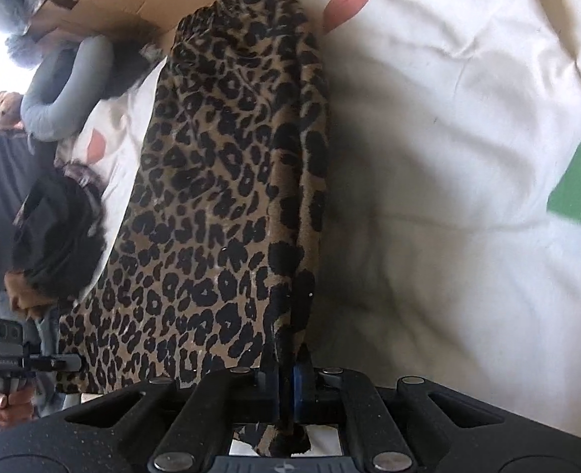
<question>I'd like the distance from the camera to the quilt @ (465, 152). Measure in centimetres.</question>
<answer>Approximately 15.3 cm.</answer>
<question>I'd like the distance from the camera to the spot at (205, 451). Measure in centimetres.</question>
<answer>Approximately 5.7 cm.</answer>
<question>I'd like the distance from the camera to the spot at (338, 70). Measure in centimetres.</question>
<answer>Approximately 22.9 cm.</answer>
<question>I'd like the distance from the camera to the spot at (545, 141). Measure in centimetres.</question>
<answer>Approximately 12.1 cm.</answer>
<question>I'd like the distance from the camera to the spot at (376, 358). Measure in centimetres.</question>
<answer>Approximately 16.2 cm.</answer>
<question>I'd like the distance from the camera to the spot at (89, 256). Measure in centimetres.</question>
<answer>Approximately 58.6 cm.</answer>
